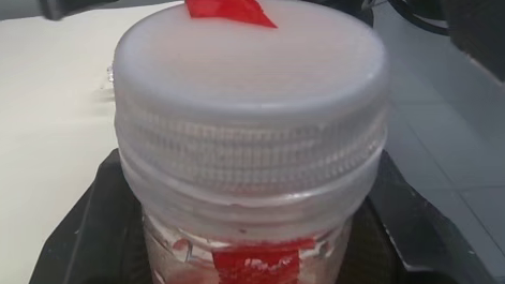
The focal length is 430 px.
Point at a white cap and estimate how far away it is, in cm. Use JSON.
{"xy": [292, 161], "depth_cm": 5.2}
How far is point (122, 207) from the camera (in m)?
0.063
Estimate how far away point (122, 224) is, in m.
0.060
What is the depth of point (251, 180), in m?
0.052
